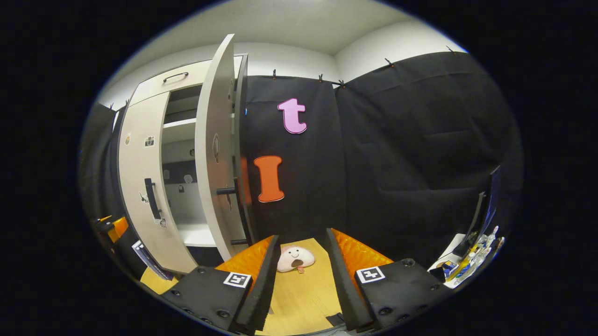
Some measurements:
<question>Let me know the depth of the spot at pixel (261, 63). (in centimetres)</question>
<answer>101.5</answer>
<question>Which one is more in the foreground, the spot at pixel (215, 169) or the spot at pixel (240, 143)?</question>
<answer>spot at pixel (215, 169)</answer>
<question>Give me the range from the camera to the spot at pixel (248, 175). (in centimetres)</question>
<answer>88.0</answer>
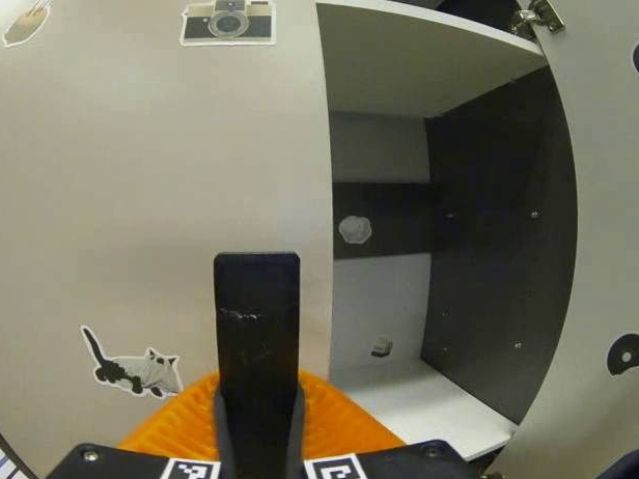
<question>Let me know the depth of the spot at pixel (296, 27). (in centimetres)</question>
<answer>15.6</answer>
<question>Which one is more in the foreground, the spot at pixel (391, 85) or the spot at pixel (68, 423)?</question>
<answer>spot at pixel (68, 423)</answer>
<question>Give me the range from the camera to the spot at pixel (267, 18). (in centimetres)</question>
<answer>15.2</answer>
